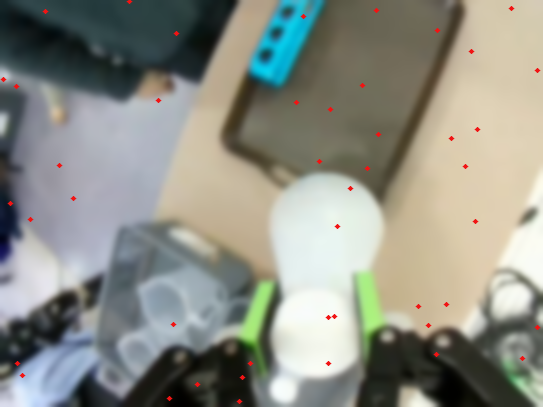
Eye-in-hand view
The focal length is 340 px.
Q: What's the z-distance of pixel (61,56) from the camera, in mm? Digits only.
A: 487
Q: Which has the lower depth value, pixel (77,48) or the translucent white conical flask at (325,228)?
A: translucent white conical flask at (325,228)
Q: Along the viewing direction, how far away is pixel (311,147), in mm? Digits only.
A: 543
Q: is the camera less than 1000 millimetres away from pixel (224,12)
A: yes
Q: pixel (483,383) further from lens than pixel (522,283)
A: no
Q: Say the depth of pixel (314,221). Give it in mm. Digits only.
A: 197
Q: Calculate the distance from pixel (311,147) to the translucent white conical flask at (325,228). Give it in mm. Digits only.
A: 370
